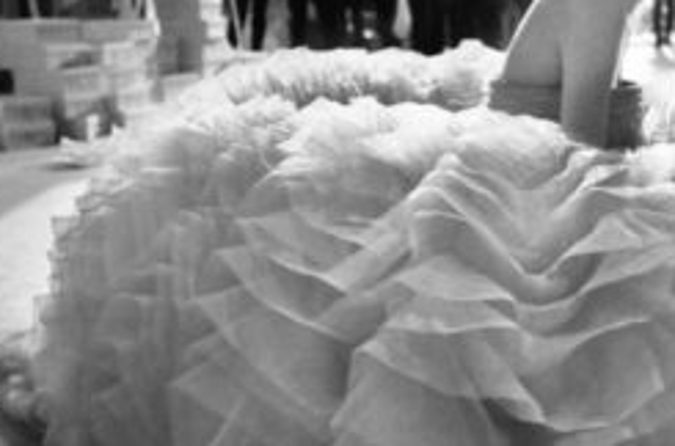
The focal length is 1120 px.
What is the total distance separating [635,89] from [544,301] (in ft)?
2.48

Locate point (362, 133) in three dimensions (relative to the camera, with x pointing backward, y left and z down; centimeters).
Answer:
(-161, -4, -13)

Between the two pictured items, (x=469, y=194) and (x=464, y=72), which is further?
(x=464, y=72)

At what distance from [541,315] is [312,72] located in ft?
4.17

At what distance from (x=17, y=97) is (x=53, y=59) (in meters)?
0.29

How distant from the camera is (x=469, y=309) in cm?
130

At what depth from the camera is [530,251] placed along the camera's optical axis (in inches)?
55.7

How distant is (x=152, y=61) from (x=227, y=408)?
5589mm

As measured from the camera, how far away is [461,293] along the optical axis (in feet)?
4.30

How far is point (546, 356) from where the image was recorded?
130 centimetres

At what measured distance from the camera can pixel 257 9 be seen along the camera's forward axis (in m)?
10.00

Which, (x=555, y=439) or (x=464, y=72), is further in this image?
(x=464, y=72)

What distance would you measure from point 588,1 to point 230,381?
0.89m

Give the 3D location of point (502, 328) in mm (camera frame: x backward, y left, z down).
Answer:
(-1294, -193, 124)

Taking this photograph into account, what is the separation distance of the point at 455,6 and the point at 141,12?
2.30m

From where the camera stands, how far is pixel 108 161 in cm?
202

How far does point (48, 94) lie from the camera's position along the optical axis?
6.10m

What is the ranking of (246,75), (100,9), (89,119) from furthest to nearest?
(100,9) > (89,119) > (246,75)

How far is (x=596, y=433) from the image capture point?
4.06 ft

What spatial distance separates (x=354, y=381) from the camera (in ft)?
4.31

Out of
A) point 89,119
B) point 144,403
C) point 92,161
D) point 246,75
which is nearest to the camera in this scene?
point 144,403

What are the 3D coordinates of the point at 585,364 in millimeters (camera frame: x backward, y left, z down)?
(-1308, -294, 169)

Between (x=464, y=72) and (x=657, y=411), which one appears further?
(x=464, y=72)
